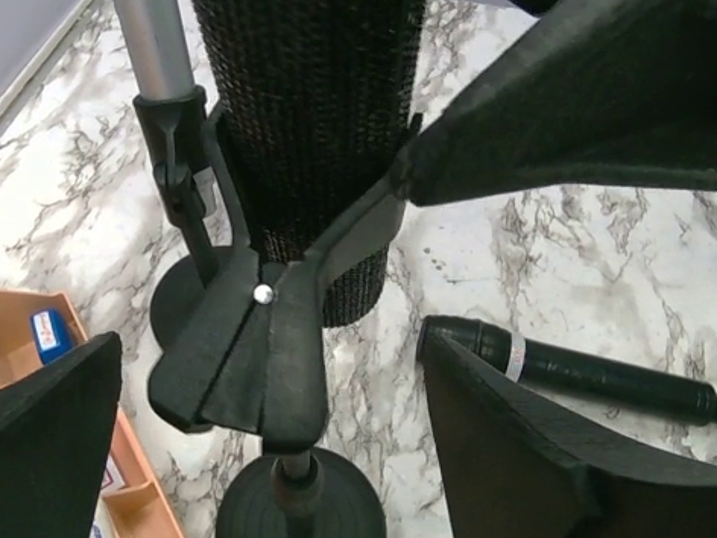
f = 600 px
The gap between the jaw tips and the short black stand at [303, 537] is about 9.9 in.
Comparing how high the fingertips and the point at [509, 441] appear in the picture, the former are higher.
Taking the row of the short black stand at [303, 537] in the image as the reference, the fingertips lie above it.
